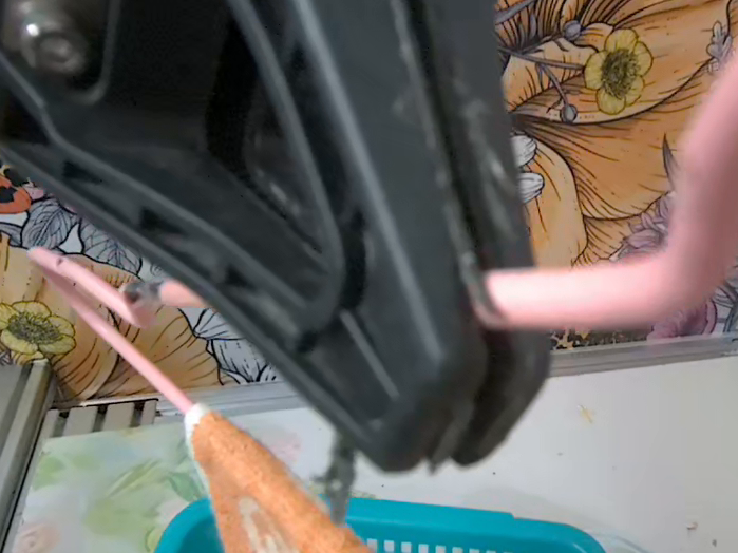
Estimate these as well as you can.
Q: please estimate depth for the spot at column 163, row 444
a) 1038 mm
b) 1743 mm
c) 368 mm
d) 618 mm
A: d
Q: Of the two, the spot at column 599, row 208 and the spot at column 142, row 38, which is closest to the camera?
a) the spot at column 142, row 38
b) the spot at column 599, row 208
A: a
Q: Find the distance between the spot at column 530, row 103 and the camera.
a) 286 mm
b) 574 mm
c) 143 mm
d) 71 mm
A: b
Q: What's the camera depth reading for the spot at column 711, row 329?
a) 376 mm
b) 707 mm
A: b
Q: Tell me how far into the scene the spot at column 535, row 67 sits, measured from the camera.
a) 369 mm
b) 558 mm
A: b
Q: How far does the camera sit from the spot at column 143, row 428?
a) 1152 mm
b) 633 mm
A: b
